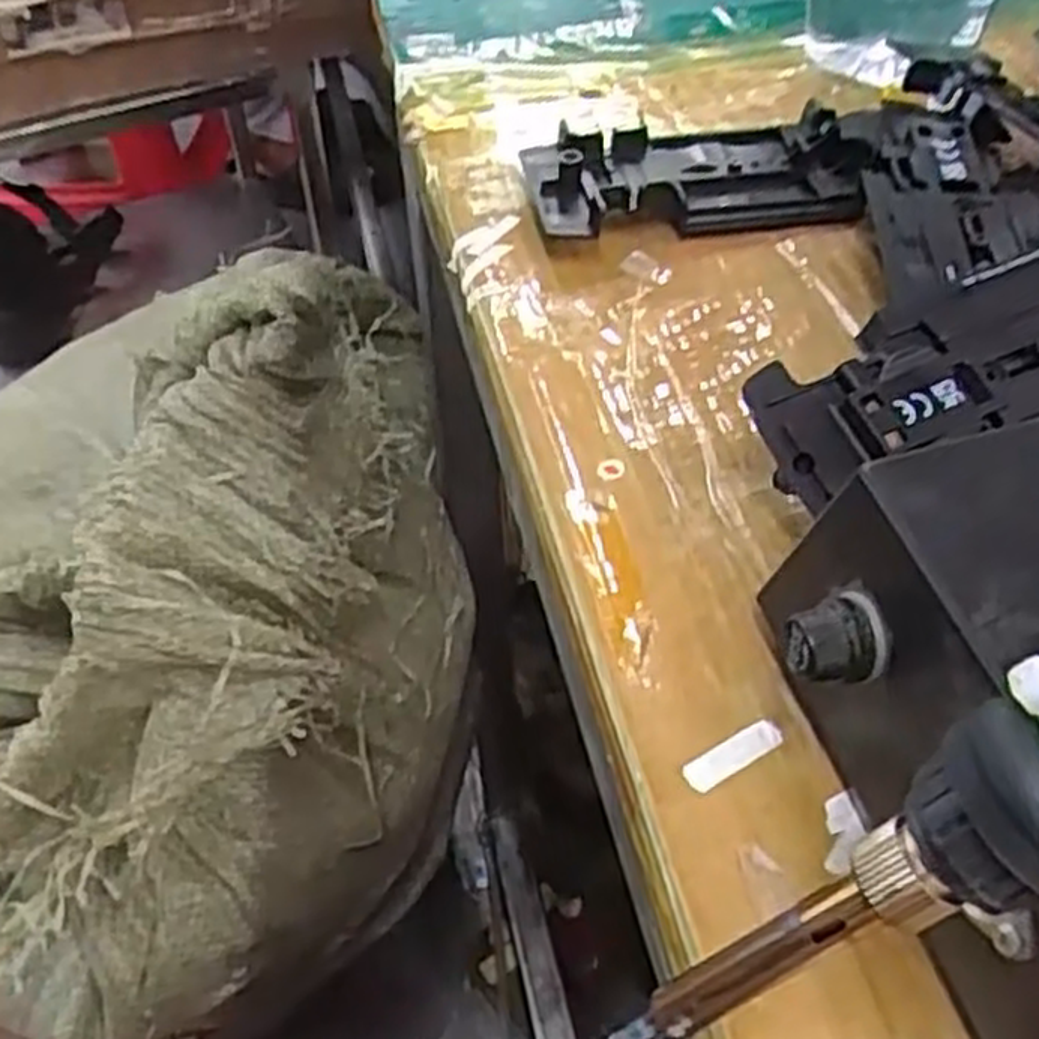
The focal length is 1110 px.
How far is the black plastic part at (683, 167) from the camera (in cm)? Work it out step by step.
Edges: (525, 185), (871, 158)
Real size: about 9.9 cm
Size in the image = sqrt((871 - 525)^2 + (185 - 158)^2) = 347 px
Depth = focal length * real size / size in the image = 1110 * 9.9 / 347 = 31.7 cm
